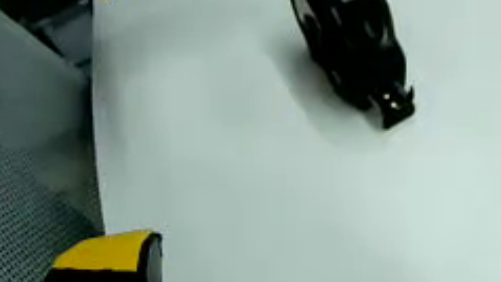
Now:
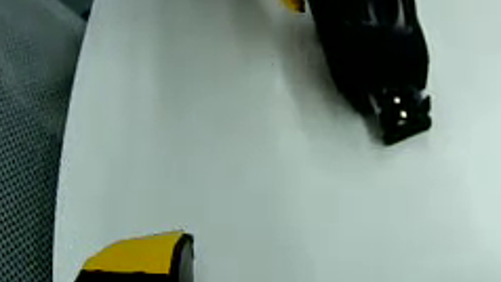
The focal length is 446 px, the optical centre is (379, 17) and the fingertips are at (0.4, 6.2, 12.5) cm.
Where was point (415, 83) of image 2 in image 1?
[398, 80]
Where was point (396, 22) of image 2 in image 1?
[382, 38]
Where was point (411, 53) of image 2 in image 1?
[395, 57]
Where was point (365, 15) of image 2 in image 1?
[363, 33]
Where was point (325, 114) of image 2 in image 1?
[330, 114]
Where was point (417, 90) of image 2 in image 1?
[401, 85]
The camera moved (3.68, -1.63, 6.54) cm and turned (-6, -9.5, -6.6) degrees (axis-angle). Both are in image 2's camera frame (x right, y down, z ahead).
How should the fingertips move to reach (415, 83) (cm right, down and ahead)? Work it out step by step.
Same point in image 1: (398, 80)
Lens distortion: small
Without the rotation = (398, 80) rotated by (6, 9.5, 6.6) degrees = (468, 40)
Disparity in x = 468 - 415 = 53 px
Pixels from centre = 468 - 379 = 89 px
Depth = (focal length * move right - pixels from centre * move ahead) / disparity = (446 * 3.68 - 89 * 6.54) / 53 = (1641.28 - 582.06) / 53 = 1059.22 / 53 = 20.0 cm
Right of the camera = (x - centre x) * depth / focal length = (415 - 379) * 20.0 / 446 = 1.6 cm
Down from the camera = (y - centre y) * depth / focal length = (83 - 17) * 20.0 / 446 = 3.0 cm
Offset = (right, down, depth) - fingertips = (1.6, 3.0, 20.0) - (0.4, 6.2, 12.5) = (1.2, -3.2, 7.5) cm
Would closing now pinch that exact spot? no
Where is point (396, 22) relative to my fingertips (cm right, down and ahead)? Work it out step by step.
Same point in image 1: (382, 38)
Lens distortion: small
Without the rotation = (382, 38) rotated by (6, 9.5, 6.6) degrees = (457, -4)
Disparity in x = 457 - 396 = 61 px
Pixels from centre = 457 - 379 = 78 px
Depth = (focal length * move right - pixels from centre * move ahead) / disparity = (446 * 3.68 - 78 * 6.54) / 61 = (1641.28 - 510.12) / 61 = 1131.16 / 61 = 18.5 cm
Right of the camera = (x - centre x) * depth / focal length = (396 - 379) * 18.5 / 446 = 0.7 cm
Down from the camera = (y - centre y) * depth / focal length = (22 - 17) * 18.5 / 446 = 0.2 cm
Offset = (right, down, depth) - fingertips = (0.7, 0.2, 18.5) - (0.4, 6.2, 12.5) = (0.3, -6.0, 6.0) cm
Would closing now pinch that exact spot? no
